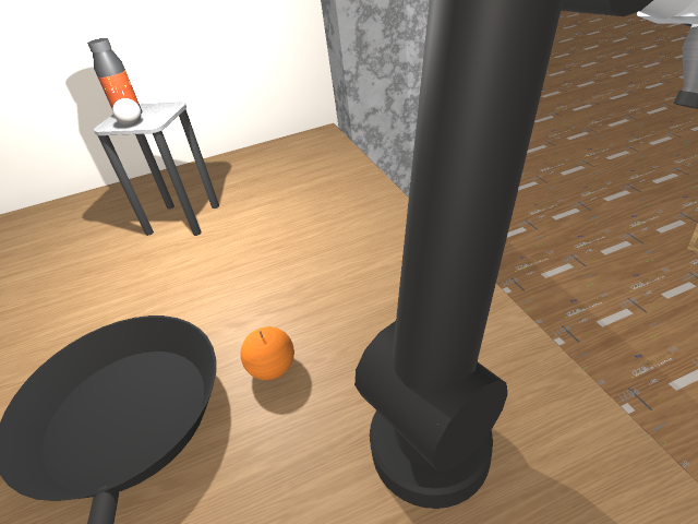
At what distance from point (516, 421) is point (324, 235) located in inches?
16.88

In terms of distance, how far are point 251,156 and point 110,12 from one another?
1.212 feet

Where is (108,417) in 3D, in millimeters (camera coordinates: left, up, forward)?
(284, -184, 557)

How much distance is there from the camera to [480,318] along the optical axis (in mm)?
339

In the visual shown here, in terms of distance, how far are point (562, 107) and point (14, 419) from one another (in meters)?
2.695

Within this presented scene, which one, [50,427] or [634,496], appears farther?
[50,427]

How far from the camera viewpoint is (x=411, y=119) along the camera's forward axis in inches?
66.17

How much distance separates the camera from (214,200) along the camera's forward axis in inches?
35.39

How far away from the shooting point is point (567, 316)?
140.6 centimetres

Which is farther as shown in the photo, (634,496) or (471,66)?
(634,496)

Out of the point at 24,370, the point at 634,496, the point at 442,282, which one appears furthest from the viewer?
the point at 24,370

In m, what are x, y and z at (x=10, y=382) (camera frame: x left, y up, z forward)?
(0.448, -0.160, 0.624)

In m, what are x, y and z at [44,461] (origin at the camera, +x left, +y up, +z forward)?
(0.337, -0.220, 0.522)

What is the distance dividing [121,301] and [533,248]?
4.513 ft

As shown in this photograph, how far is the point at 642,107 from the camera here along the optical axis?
2.406 meters

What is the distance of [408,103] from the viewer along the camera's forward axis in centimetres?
164.0

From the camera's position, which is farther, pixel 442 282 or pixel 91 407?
pixel 91 407

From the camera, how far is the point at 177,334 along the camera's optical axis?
61.7 centimetres

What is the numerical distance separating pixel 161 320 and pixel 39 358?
192 millimetres

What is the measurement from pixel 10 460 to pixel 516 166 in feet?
1.857

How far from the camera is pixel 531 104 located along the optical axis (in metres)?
0.260

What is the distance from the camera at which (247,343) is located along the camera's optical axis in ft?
1.816

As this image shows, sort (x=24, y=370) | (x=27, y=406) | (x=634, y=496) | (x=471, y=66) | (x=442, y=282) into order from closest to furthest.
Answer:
(x=471, y=66) < (x=442, y=282) < (x=634, y=496) < (x=27, y=406) < (x=24, y=370)
